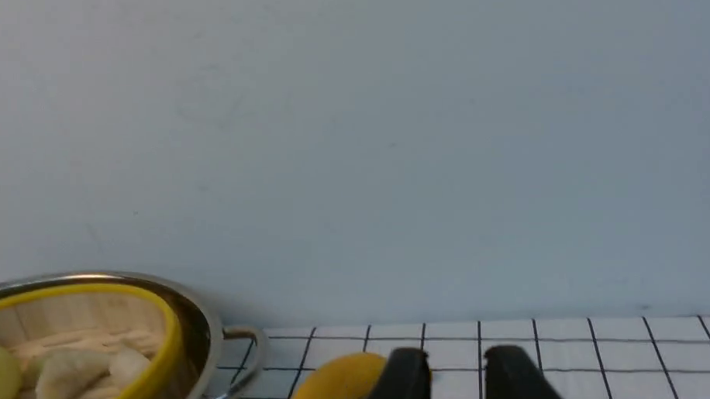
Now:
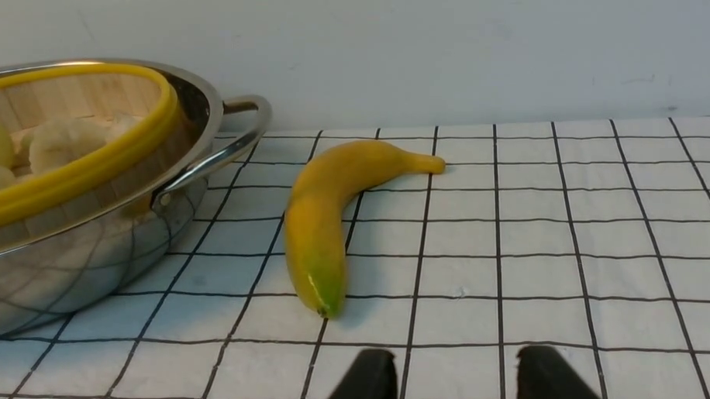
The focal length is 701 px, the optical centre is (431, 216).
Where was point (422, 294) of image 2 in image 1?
out of view
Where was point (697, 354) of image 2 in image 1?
out of view
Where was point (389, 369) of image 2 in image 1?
on the gripper
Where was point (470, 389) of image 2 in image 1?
out of view
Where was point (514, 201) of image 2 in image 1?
out of view
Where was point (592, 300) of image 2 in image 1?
out of view
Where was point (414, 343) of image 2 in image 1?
out of view
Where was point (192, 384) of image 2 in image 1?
out of view
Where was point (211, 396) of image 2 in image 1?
out of view
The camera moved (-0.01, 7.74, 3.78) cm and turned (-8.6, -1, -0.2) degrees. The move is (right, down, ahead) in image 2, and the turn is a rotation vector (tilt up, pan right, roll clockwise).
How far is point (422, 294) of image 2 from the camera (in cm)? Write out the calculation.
Same point in image 1: out of view, so can't triangulate
Depth by eye ≈ 40.4 cm
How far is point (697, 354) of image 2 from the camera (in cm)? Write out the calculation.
Same point in image 1: out of view, so can't triangulate
Depth by eye ≈ 35.0 cm
